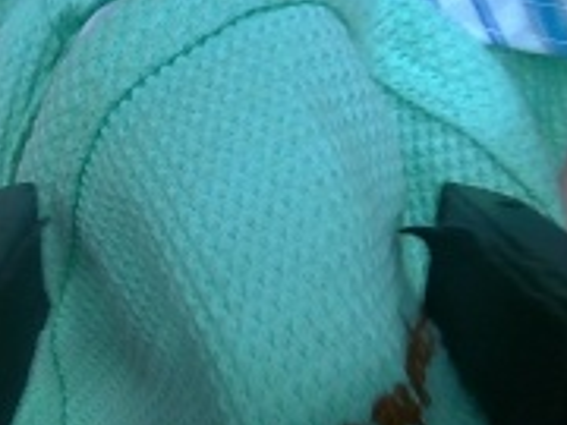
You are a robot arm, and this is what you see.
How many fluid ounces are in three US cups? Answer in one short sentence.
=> Three US cups equal 24 US fluid ounces.
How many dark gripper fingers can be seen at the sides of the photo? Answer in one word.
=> Two
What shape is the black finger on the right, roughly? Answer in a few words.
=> A thick, tapered wedge
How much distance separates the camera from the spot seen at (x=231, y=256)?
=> roughly 7.5 cm
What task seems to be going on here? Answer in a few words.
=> Picking up or handling fabric
